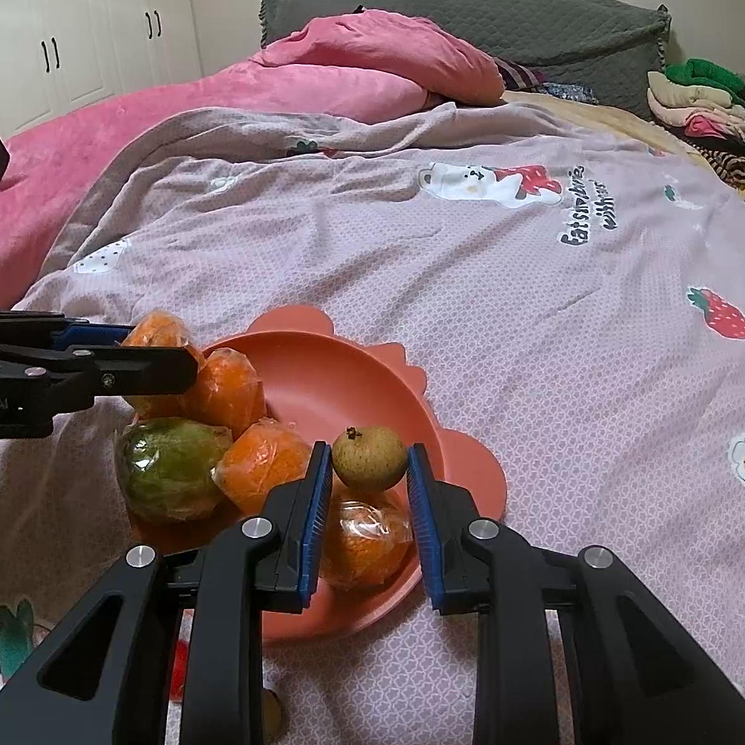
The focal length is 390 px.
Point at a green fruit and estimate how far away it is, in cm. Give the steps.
Location: (367, 457)
Endpoints: (332, 459), (407, 459)
Apparent span = 407 − 332 = 75 px
Physical span ≈ 2.3 cm
Distance = focal length × physical span ÷ apparent span = 390 × 2.3 ÷ 75 = 12.0 cm
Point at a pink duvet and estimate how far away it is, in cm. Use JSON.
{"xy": [318, 69], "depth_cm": 48.5}
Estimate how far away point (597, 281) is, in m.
0.231
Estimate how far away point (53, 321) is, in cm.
14.1
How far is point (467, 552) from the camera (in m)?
0.073
